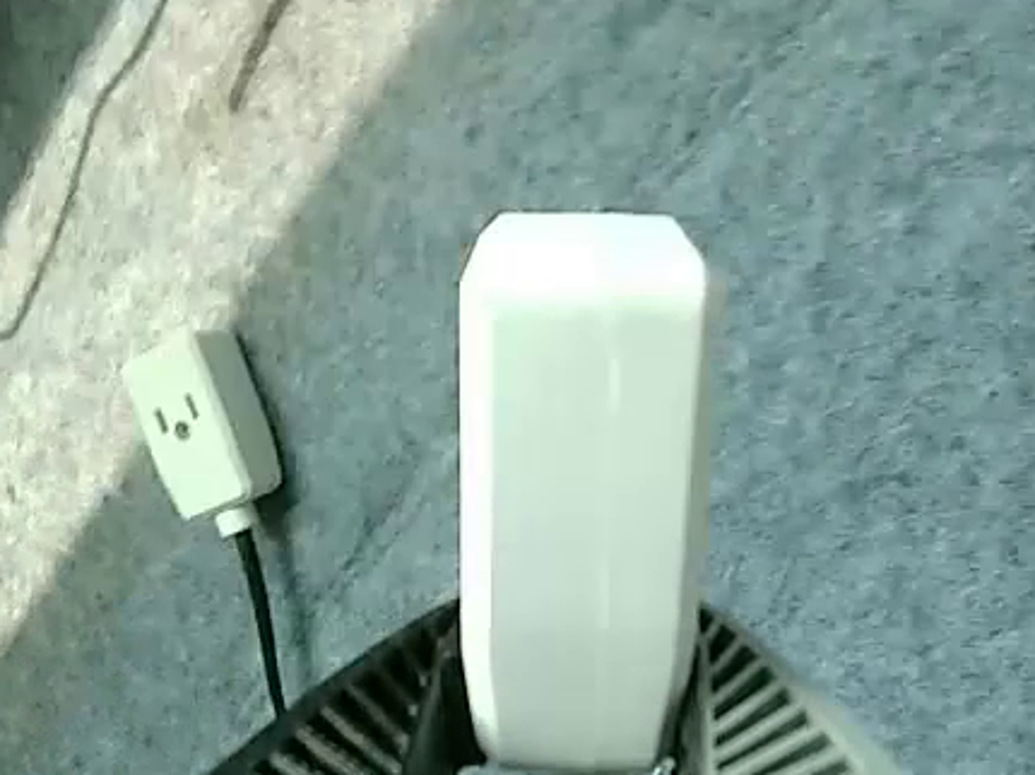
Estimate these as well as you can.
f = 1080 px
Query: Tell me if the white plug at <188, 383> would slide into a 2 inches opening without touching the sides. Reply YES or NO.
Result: YES
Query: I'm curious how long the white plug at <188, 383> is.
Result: I'd guess 2 inches.
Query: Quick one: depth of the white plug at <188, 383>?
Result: Depth: 12 inches.
